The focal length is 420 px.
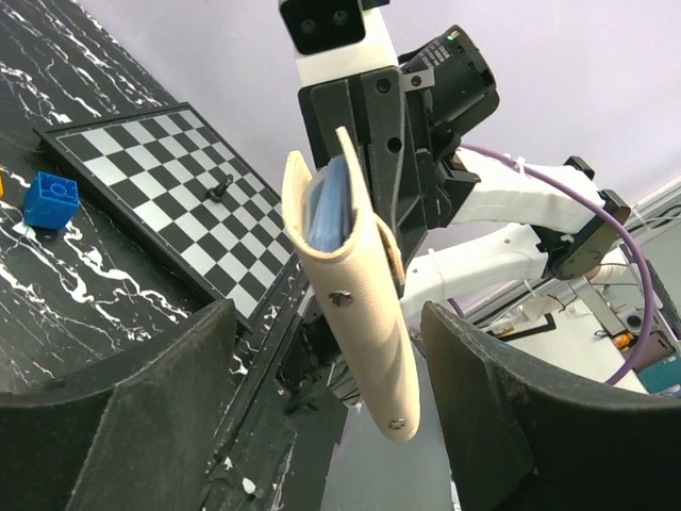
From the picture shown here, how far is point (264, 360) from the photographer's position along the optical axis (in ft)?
1.654

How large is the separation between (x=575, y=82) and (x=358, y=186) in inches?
26.53

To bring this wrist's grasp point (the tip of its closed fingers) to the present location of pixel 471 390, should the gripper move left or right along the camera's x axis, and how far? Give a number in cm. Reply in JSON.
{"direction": "right", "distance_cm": 3.3}

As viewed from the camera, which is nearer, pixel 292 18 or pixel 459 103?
pixel 292 18

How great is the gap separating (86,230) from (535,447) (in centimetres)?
46.3

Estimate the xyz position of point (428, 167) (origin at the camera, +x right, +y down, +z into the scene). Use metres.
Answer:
(0.058, -0.055, 0.252)

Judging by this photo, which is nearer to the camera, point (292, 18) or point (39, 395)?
point (39, 395)

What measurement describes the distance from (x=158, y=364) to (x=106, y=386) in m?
0.015

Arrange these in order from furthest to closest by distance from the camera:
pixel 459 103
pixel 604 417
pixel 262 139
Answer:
pixel 262 139
pixel 459 103
pixel 604 417

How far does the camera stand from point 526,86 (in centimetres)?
64.7

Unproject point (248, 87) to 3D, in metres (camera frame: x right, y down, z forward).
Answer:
(-0.148, -0.301, 0.729)

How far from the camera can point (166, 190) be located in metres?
0.525

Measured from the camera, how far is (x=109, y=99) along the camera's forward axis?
1.926ft

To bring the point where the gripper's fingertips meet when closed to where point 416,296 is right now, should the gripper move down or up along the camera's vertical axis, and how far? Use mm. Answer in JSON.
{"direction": "down", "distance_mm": 27}

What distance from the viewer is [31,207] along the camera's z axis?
37.0 centimetres

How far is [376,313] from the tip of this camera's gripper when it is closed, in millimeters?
26

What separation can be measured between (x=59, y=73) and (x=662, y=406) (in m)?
0.685

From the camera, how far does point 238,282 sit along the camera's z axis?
1.713ft

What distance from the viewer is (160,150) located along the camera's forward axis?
567mm

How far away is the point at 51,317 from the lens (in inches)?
13.66

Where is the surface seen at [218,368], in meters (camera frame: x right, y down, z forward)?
(-0.034, 0.033, 0.124)

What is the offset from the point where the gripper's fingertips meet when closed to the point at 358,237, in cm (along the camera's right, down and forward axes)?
(0.9, -2.4, -3.7)

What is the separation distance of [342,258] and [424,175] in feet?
0.528

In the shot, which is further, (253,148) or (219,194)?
(253,148)

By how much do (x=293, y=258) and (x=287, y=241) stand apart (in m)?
0.036

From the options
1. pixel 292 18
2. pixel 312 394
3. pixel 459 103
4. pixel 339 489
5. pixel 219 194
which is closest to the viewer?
pixel 292 18

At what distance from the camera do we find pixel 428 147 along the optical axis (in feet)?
0.833
